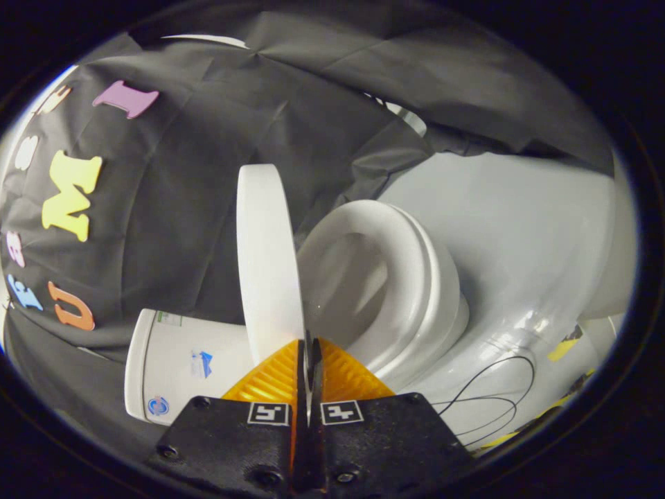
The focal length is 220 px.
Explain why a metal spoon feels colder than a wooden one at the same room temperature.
Metal conducts heat away from your hand faster than wood does.
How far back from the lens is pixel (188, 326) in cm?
45.5 centimetres
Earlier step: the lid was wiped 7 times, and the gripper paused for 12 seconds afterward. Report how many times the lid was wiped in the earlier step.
7 times
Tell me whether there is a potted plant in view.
No, there is no potted plant in view.
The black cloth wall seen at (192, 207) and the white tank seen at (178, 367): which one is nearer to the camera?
The white tank
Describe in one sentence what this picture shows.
A gripper with ribbed orange fingers is in front of a white toilet, with black cloth and colorful letters behind it.
